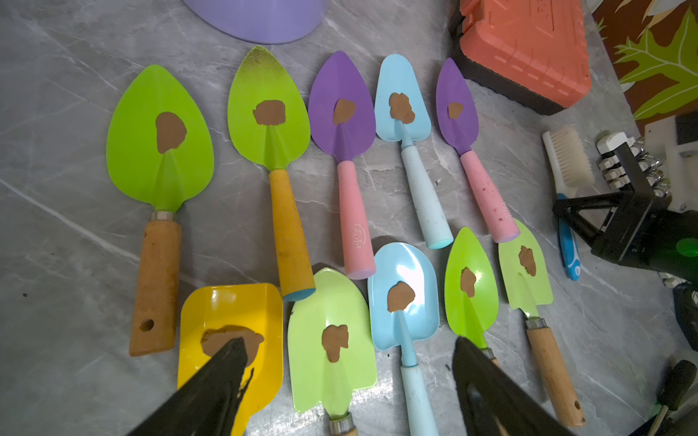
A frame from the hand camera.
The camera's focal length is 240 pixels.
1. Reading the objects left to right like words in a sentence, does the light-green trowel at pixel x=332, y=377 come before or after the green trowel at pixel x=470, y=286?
Before.
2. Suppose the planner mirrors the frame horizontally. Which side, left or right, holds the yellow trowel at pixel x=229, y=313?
Right.
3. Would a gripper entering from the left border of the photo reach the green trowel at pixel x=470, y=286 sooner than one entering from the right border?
No.
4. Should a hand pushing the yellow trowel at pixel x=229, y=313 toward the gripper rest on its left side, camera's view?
Yes.
